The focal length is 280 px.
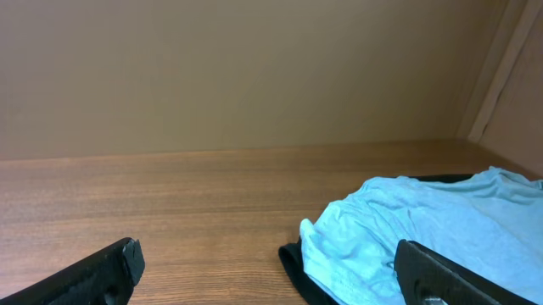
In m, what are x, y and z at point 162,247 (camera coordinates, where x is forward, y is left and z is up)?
(0.358, 0.139, -0.126)

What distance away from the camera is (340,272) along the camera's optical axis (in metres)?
0.28

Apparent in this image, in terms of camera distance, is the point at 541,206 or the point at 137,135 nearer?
the point at 541,206

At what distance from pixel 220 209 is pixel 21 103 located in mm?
474

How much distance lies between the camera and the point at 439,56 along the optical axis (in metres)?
0.57

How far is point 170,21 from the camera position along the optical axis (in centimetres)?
49.8

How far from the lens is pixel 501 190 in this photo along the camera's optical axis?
0.43 meters

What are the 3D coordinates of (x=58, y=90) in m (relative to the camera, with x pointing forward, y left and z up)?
(0.540, 0.418, 0.122)

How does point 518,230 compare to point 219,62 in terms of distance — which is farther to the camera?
point 219,62

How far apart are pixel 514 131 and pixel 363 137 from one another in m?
0.30

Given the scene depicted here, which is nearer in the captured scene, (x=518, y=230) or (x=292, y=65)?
(x=518, y=230)

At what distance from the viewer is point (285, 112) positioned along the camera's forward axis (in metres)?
0.60

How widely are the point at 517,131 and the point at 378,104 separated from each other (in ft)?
0.94

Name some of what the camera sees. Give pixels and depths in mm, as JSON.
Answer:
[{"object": "shirt", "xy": [424, 229], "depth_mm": 371}]

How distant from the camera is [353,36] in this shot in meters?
0.54

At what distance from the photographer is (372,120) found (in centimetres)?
62.8

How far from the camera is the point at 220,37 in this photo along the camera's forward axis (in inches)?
20.42

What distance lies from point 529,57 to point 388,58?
10.75 inches
